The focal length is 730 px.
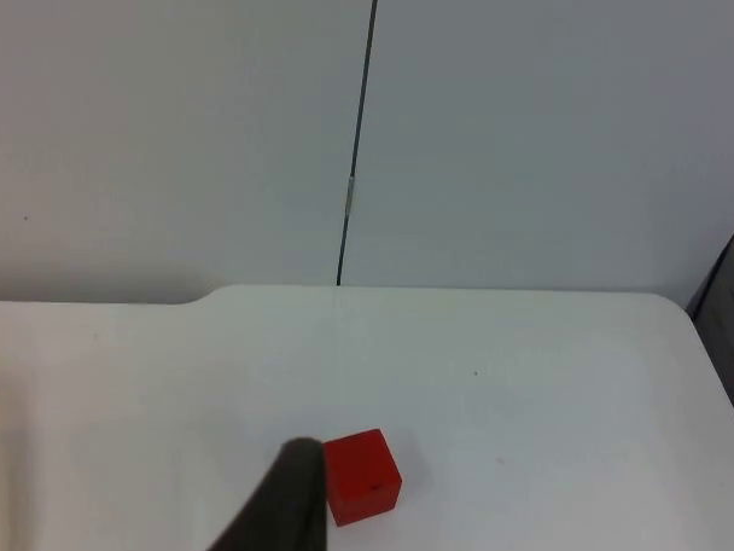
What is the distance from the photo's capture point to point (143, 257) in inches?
28.10

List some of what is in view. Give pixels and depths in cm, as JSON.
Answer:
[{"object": "red block", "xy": [361, 476], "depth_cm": 55.8}]

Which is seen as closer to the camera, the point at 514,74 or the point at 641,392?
the point at 514,74

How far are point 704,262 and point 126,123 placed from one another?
0.59 meters

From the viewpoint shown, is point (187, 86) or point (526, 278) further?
point (526, 278)

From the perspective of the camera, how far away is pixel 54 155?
24.27 inches

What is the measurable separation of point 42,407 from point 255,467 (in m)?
0.19

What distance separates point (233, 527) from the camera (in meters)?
0.09

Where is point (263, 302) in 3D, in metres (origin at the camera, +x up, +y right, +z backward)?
(-0.028, -0.104, -0.741)

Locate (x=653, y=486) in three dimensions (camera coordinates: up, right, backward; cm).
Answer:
(-18.2, 24.8, -64.1)

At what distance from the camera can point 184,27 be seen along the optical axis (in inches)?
21.27

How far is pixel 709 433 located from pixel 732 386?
352mm

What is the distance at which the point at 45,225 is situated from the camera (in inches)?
26.47

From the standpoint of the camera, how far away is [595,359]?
2.420 feet

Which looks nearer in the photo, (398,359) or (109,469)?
(109,469)

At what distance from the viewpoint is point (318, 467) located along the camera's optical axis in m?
0.10

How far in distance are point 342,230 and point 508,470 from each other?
267 millimetres

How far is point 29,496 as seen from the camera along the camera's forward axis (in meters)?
0.57
